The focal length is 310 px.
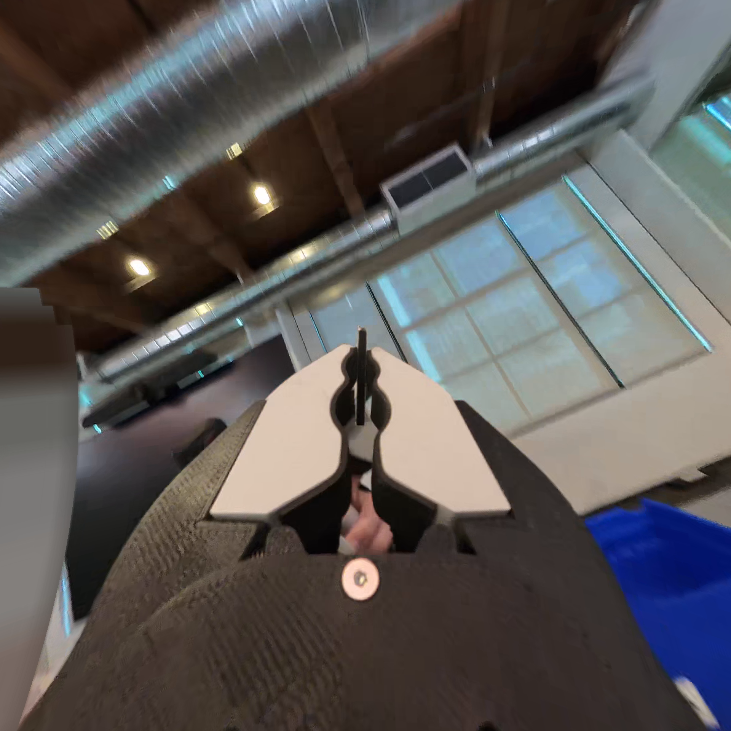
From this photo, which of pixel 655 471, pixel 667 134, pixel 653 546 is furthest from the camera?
pixel 667 134

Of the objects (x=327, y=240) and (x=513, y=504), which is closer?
(x=513, y=504)

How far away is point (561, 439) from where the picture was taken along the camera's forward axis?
2564 mm

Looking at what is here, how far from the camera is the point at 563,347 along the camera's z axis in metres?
2.800

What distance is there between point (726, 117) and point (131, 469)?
566.9cm

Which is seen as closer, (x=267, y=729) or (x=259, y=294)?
(x=267, y=729)

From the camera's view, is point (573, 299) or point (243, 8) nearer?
point (243, 8)

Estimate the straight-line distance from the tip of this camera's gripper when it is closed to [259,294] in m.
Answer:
2.813

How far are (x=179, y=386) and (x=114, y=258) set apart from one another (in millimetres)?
1788

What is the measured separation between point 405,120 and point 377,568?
10.877ft

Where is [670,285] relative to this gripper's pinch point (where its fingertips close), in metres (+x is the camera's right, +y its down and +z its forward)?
(2.635, -0.682, 2.502)

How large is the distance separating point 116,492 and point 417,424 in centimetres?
223.6

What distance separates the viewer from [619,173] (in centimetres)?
276.1

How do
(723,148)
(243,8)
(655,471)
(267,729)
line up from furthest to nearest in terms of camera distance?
(723,148), (655,471), (243,8), (267,729)

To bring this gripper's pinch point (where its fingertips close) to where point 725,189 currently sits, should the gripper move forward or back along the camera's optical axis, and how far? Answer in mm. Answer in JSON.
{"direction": "forward", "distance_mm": 2283}

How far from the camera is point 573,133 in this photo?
2.443m

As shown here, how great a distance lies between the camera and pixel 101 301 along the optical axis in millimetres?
2750

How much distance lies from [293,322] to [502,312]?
214.6cm

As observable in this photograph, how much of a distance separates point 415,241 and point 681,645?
339.4 cm

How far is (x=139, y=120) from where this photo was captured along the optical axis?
1342 millimetres

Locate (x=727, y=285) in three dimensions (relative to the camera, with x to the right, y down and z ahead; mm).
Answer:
(2789, -618, 2364)

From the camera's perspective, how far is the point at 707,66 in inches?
78.90

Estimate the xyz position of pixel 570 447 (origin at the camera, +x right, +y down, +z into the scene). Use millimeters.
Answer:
(1691, 675, 2534)

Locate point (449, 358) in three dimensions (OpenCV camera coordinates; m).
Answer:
(0.822, -0.069, 3.016)

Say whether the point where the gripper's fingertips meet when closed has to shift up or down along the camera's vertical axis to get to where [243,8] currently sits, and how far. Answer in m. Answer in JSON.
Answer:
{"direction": "up", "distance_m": 1.410}

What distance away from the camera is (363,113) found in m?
2.403

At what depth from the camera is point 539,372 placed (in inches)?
110.19
